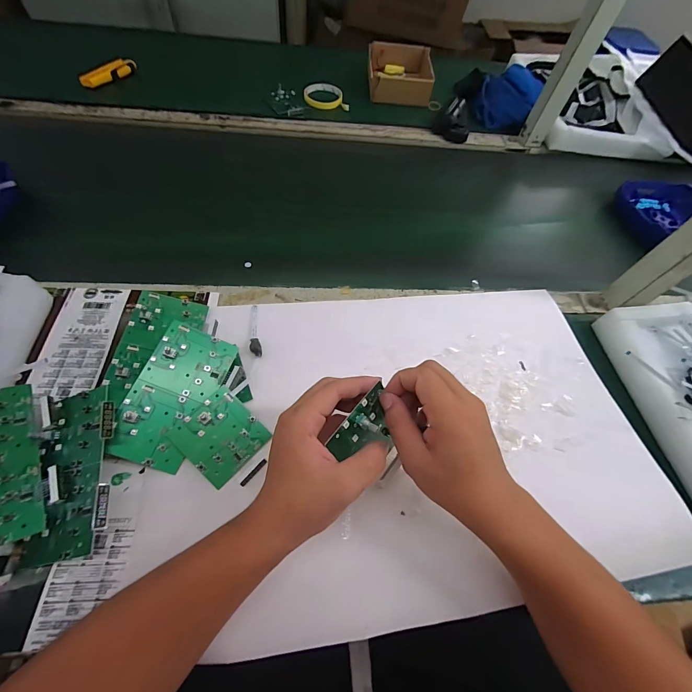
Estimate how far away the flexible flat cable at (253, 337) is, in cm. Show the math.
Edges: (252, 305), (258, 357)
Physical span parallel to the image plane ≈ 6.9 cm
Span in pixels = √((258 - 252)² + (357 - 305)²) = 52 px
Focal length ≈ 330 px
Distance from the camera = focal length × physical span / span in pixels = 330 × 6.9 / 52 = 43.8 cm
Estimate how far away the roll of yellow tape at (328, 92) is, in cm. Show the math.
Edges: (304, 101), (347, 104)
Physical span parallel to the image plane ≈ 9.8 cm
Span in pixels = √((347 - 304)² + (104 - 101)²) = 43 px
Distance from the camera = focal length × physical span / span in pixels = 330 × 9.8 / 43 = 75.2 cm
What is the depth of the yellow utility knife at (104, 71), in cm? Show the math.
Edges: (80, 84), (135, 63)
Physical span parallel to the image plane ≈ 12.5 cm
Span in pixels = √((135 - 80)² + (84 - 63)²) = 59 px
Distance from the camera = focal length × physical span / span in pixels = 330 × 12.5 / 59 = 69.9 cm
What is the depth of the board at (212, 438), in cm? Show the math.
Edges: (183, 415), (238, 472)
Physical span parallel to the image plane ≈ 8.5 cm
Span in pixels = √((238 - 183)² + (472 - 415)²) = 79 px
Distance from the camera = focal length × physical span / span in pixels = 330 × 8.5 / 79 = 35.5 cm
